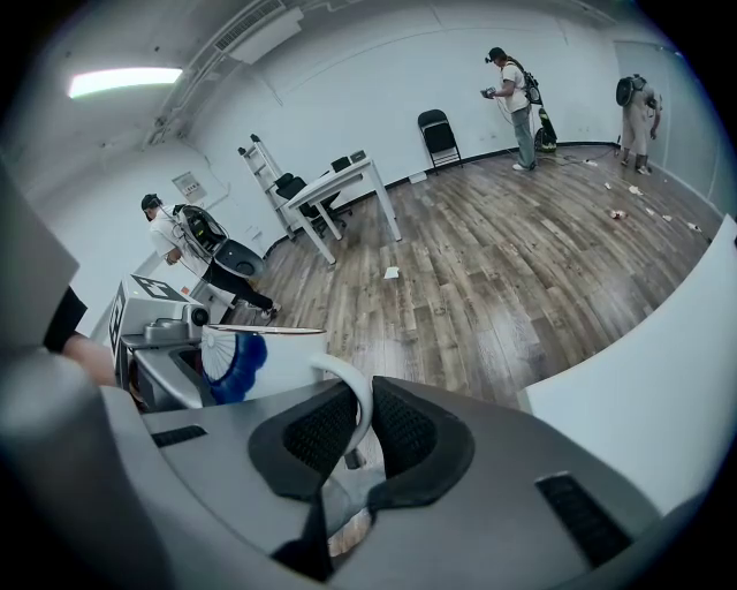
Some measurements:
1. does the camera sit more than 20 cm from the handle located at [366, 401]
no
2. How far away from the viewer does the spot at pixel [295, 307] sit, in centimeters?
The spot at pixel [295, 307] sits about 168.7 cm away.
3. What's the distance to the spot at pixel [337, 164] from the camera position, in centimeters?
The spot at pixel [337, 164] sits about 131.0 cm away.
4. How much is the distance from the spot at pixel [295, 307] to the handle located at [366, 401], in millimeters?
That's roughly 1739 mm.
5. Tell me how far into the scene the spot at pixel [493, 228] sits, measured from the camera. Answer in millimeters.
I'd say 1189 mm.
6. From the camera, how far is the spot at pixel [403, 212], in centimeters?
197.6 cm.
